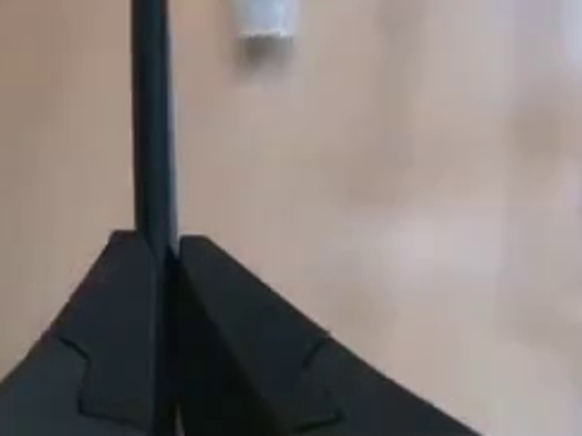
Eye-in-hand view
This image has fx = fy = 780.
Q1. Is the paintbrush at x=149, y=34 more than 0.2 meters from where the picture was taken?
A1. no

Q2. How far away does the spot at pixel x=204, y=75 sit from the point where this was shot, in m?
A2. It's 0.186 meters away.

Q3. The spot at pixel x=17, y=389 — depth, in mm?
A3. Roughly 61 millimeters.

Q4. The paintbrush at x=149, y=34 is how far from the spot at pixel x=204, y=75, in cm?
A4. approx 7.3 centimeters

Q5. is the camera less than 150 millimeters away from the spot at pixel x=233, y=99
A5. no

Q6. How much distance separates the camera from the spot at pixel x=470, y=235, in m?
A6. Approximately 0.255 meters.

